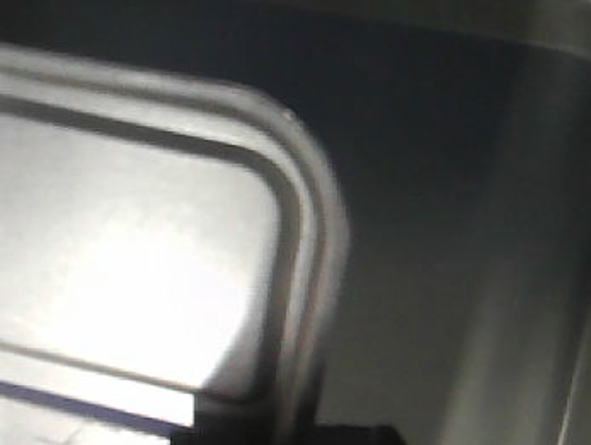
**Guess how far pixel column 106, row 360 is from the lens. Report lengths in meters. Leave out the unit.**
0.129

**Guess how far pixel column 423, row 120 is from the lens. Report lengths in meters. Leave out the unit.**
0.256

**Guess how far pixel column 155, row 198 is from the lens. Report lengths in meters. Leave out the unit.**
0.121

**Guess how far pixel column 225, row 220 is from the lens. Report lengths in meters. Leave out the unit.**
0.120

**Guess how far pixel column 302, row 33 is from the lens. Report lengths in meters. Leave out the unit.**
0.260

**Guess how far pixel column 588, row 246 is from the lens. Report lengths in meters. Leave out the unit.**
0.250

